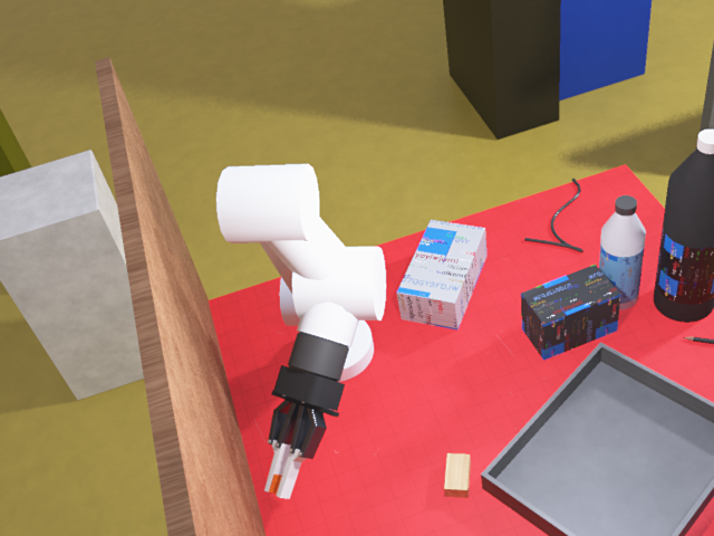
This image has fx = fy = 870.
Seen from the camera, the box at (570, 312) lies at a depth of 4.0ft.
The estimated distance from the block at (457, 476) to the box at (570, 312) is 0.9ft.
A straight line from the point at (166, 209) to the point at (85, 278) would be 3.3ft long.
Measured from the camera, the block at (457, 476) is 3.8ft away.
